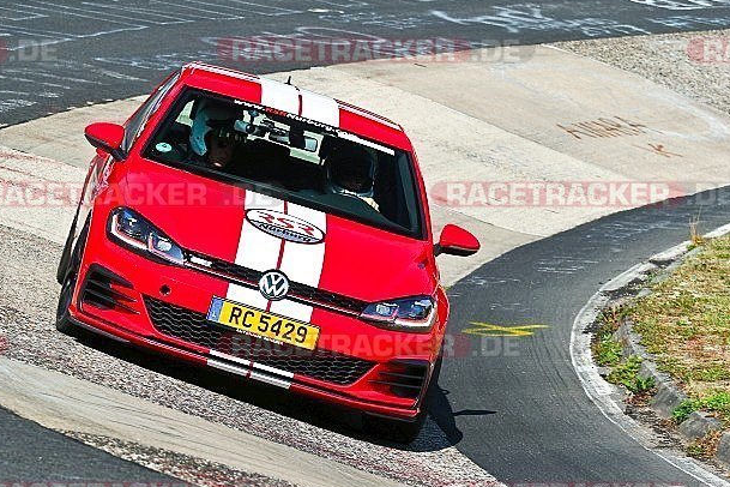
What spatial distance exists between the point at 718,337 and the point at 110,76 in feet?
54.6

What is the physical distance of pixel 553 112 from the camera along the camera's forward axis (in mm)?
44048

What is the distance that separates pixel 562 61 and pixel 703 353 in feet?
88.9

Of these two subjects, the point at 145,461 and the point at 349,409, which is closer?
the point at 145,461

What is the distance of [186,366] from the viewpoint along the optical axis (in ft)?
52.6

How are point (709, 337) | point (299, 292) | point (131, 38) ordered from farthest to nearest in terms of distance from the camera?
1. point (131, 38)
2. point (709, 337)
3. point (299, 292)

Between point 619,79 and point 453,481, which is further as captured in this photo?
point 619,79

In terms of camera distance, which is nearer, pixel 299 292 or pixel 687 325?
pixel 299 292

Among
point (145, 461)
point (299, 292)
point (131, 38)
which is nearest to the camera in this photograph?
point (145, 461)

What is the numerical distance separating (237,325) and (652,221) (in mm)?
20779

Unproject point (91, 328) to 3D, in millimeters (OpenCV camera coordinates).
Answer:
(-1432, 443, 16021)

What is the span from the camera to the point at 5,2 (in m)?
44.8

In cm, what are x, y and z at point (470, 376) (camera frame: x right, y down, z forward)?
(74, 92, 2132)

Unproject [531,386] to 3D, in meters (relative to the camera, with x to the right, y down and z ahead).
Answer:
(1.16, 1.00, 21.24)

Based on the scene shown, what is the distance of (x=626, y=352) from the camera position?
23.3m

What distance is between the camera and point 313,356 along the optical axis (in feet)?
51.5

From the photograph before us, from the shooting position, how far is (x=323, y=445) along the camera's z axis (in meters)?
15.8

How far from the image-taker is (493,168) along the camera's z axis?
122 ft

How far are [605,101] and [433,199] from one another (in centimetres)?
1265

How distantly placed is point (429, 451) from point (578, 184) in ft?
69.3

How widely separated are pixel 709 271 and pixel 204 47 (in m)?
16.2

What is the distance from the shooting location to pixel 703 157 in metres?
43.3

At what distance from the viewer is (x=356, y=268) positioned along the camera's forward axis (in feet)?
53.1
